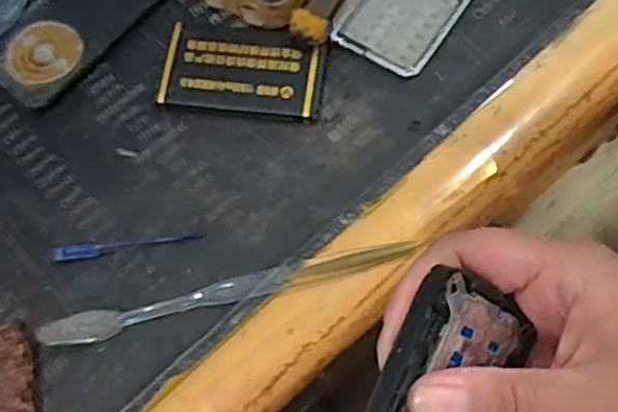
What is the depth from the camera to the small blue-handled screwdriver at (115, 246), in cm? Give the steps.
Edge pixels: (50, 256), (203, 237)
Actual size across the line of sight ≈ 7.0 cm
Size in the image = √((203 - 50)² + (256 - 237)²) = 154 px
Focal length ≈ 680 px
Depth = focal length × actual size / size in the image = 680 × 7.0 / 154 = 30.9 cm
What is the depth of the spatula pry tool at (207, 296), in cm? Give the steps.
Edge pixels: (36, 339), (419, 245)
Actual size across the line of sight ≈ 17.4 cm
Size in the image = √((419 - 36)² + (339 - 245)²) = 394 px
Depth = focal length × actual size / size in the image = 680 × 17.4 / 394 = 30.0 cm
